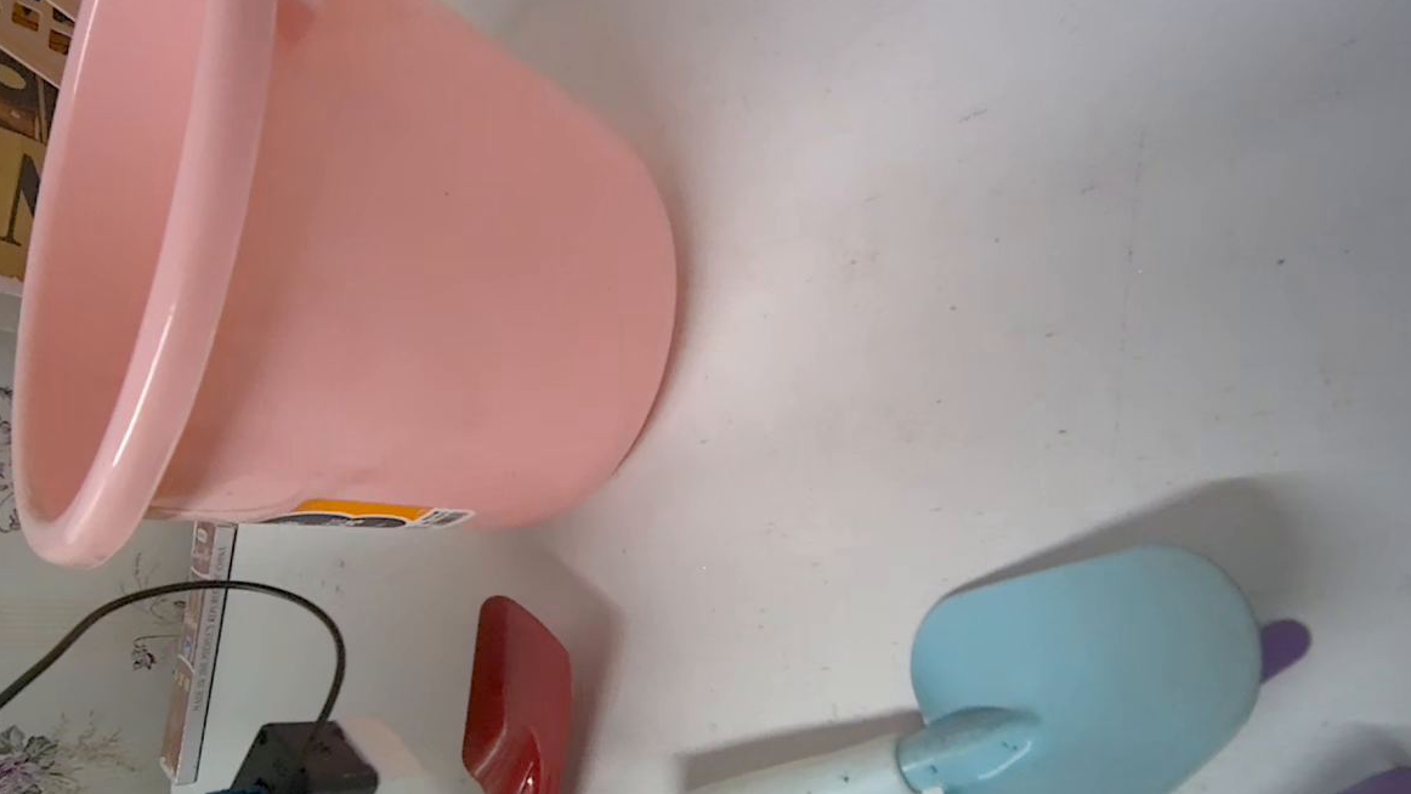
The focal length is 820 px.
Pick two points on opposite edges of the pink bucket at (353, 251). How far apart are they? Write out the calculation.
True size ≈ 24.3 cm
Edge pixels: (48, 157), (669, 234)
Apparent size = √((669 − 48)² + (234 − 157)²) = 626 px
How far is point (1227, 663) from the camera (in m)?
0.166
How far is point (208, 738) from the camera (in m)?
0.638
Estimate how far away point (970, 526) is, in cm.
23.7
